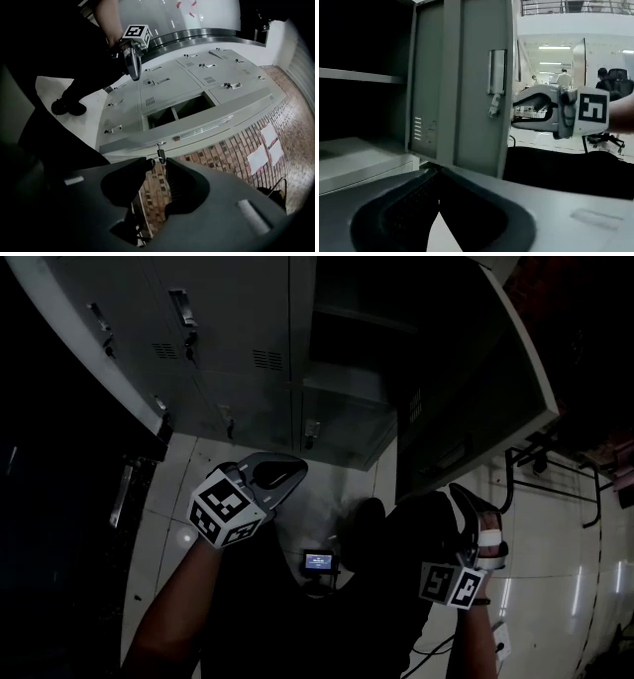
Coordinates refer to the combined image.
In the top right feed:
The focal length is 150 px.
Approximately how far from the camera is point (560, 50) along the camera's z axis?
3033 mm

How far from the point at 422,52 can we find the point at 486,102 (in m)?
0.21

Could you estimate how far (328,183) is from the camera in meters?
0.20

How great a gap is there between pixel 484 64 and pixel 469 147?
0.585ft

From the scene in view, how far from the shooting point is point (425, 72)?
0.35 m

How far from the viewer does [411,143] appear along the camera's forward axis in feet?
1.29

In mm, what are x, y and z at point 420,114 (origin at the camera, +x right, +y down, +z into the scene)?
(-144, -28, 371)

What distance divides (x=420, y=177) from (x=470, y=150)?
24.4 centimetres

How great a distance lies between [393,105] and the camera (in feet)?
1.43

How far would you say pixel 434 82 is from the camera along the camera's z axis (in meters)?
0.34

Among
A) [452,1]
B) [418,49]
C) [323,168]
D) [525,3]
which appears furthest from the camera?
[525,3]

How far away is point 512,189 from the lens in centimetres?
7.8

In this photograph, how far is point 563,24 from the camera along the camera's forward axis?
2766mm

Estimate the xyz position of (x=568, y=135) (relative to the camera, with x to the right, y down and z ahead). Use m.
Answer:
(0.182, 0.023, 0.291)

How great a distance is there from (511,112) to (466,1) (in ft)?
0.87

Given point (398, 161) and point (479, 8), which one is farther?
point (398, 161)

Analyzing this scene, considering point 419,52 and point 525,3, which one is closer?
point 419,52
